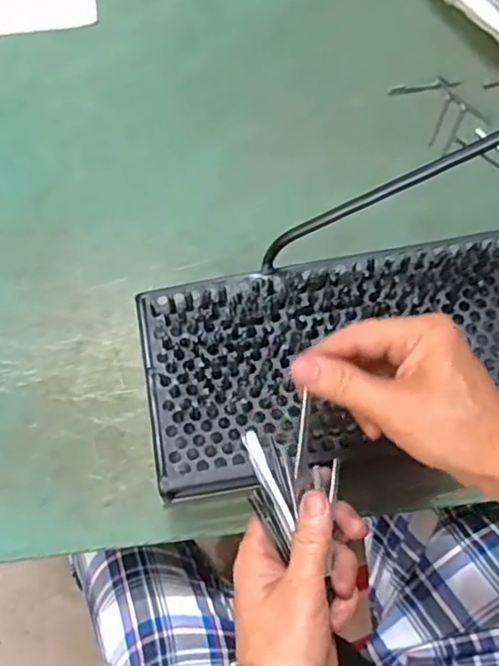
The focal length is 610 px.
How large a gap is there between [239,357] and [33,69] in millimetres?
393

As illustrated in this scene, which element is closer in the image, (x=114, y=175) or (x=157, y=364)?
(x=157, y=364)

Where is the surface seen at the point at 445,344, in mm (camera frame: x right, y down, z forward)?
(99, 6, 311)

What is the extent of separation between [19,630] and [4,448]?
2.217 feet

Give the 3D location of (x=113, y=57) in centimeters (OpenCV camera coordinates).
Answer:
(-13.5, -27.2, 61.5)

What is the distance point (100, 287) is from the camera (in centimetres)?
51.4

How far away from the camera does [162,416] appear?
40.1cm

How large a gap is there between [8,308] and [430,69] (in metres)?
0.442

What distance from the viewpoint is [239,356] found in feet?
1.361

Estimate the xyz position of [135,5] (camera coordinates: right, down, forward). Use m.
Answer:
(-0.115, -0.330, 0.630)

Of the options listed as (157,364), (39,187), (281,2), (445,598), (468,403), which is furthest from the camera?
(281,2)

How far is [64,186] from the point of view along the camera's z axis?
0.565 m

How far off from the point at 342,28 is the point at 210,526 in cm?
49.1

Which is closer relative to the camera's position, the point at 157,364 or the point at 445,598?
the point at 157,364

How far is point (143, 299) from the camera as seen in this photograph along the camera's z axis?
0.435 m

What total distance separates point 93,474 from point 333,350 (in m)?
0.224

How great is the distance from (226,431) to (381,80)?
38.4 centimetres

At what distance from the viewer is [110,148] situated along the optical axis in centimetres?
58.7

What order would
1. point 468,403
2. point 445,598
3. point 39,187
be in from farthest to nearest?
point 39,187 > point 445,598 > point 468,403

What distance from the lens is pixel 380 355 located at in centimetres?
33.1

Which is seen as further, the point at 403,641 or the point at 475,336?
the point at 403,641

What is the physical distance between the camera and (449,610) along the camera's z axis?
46.0 centimetres

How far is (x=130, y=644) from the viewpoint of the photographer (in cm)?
49.3
